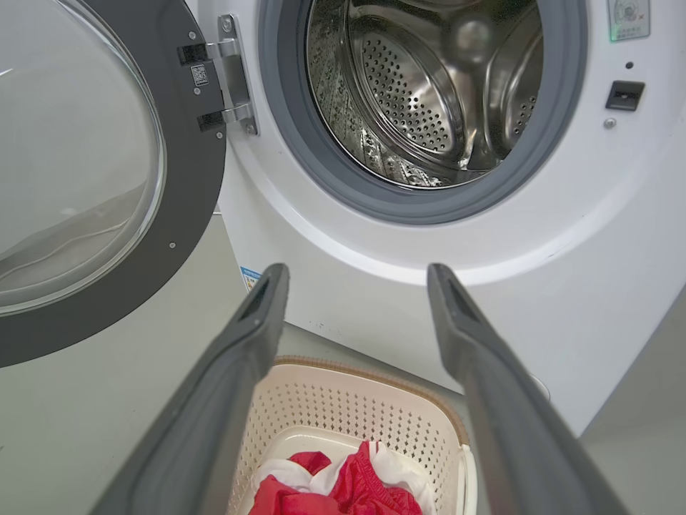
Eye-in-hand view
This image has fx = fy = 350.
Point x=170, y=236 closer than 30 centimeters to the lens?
no
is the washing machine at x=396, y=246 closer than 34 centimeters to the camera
no
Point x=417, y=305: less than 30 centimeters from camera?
no
